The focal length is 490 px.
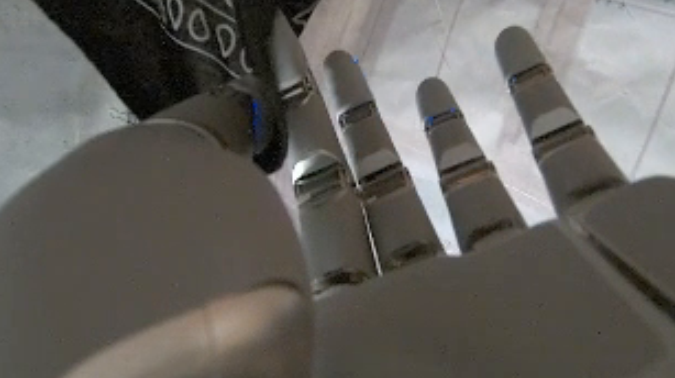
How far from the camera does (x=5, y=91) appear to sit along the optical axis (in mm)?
880

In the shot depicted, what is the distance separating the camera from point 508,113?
0.454 metres

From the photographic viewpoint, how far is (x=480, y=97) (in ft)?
1.536

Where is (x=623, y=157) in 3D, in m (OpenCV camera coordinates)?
(0.245, -0.026, 0.411)

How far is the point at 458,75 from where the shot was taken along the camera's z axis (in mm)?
479

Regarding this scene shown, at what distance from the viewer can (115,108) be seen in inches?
42.83

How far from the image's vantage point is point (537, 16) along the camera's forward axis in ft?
1.393

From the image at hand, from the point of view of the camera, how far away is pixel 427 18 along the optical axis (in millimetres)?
498

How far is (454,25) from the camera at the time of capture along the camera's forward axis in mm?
478

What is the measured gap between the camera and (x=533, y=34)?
42.8 cm
